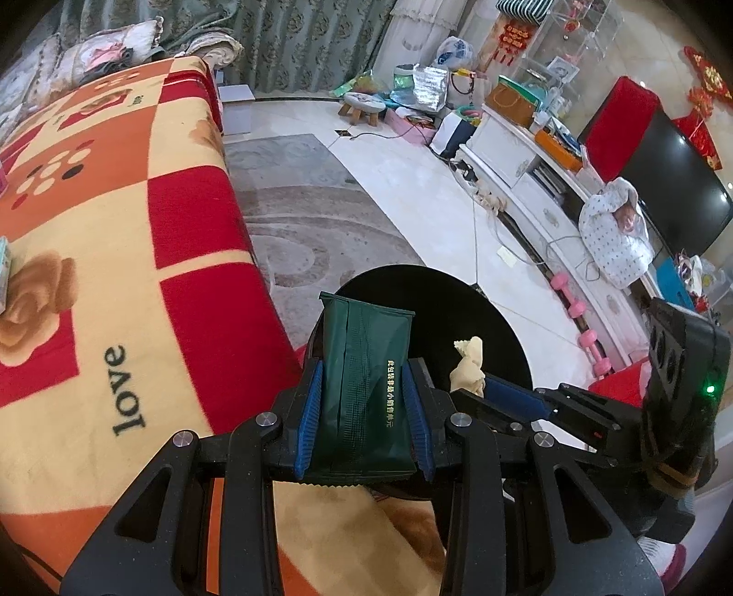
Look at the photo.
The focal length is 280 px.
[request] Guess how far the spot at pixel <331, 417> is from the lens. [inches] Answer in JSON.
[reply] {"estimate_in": 4.0}
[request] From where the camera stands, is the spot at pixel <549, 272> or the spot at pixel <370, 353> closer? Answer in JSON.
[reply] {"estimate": "spot at pixel <370, 353>"}
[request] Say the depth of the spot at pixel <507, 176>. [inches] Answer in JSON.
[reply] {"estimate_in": 49.7}
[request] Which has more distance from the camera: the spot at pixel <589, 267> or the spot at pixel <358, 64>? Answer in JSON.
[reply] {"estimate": "spot at pixel <358, 64>"}
